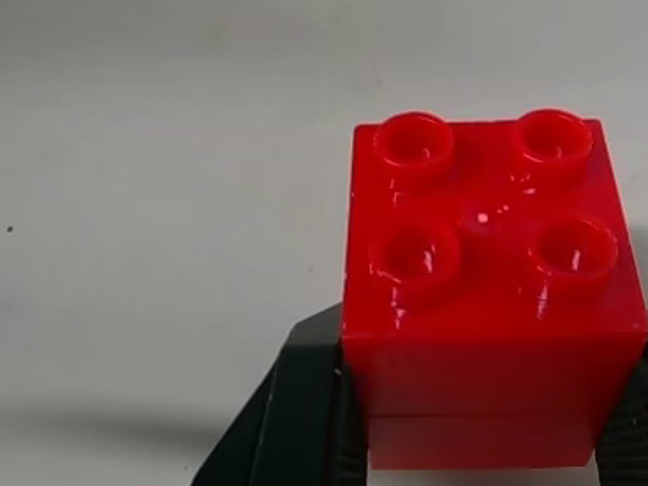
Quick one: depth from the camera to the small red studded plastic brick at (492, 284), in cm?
7.2 cm.
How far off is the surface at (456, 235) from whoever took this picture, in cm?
7.6 cm.
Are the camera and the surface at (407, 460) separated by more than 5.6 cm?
Yes.
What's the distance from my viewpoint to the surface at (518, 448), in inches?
3.3 in.
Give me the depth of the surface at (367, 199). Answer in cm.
8.0 cm.
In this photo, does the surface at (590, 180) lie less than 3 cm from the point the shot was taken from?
No.
